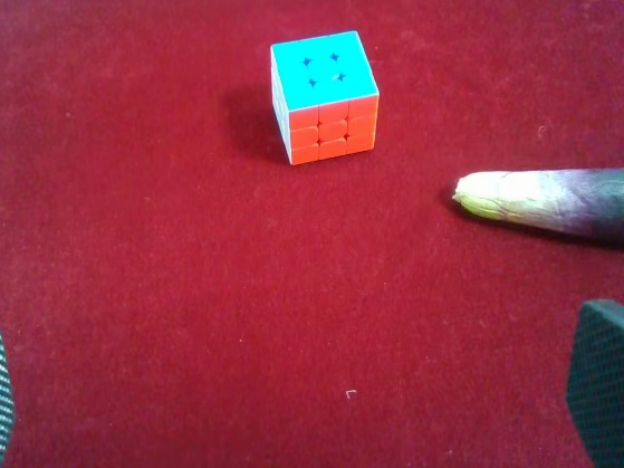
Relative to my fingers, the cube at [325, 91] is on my right.
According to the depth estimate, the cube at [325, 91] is 0.40 metres from the camera.
